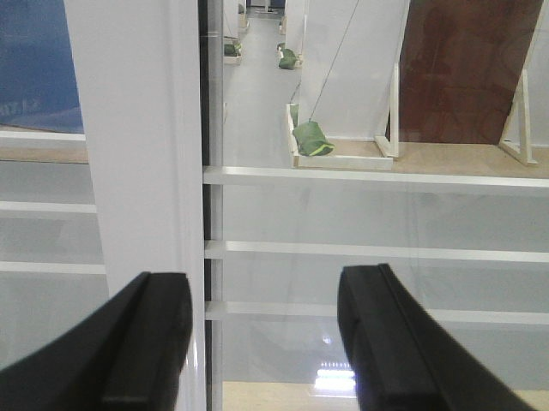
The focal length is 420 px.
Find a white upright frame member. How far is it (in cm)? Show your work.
Position in the image: (138, 138)
Edge pixels: (96, 206), (201, 203)
Span in pixels = √((201 - 96)² + (206 - 203)²) = 105 px
Real span ≈ 7.9 cm
Distance from the camera = focal length · real span / span in pixels = 420 · 7.9 / 105 = 31.6 cm
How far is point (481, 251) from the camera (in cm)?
34.6
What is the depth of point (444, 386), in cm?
7.0
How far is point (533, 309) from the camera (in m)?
0.371
